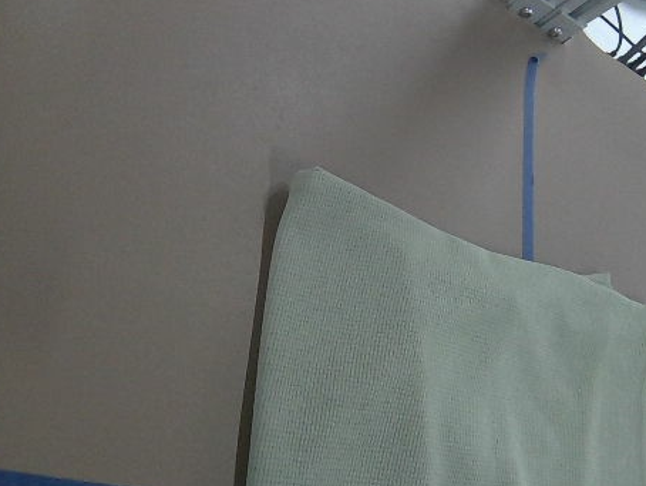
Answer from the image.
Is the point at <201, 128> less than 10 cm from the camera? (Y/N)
N.
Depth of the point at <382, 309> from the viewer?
35.6 cm.
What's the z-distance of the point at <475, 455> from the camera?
36.1 cm.
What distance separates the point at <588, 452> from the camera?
41.3 cm.
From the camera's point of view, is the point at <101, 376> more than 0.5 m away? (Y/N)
N.
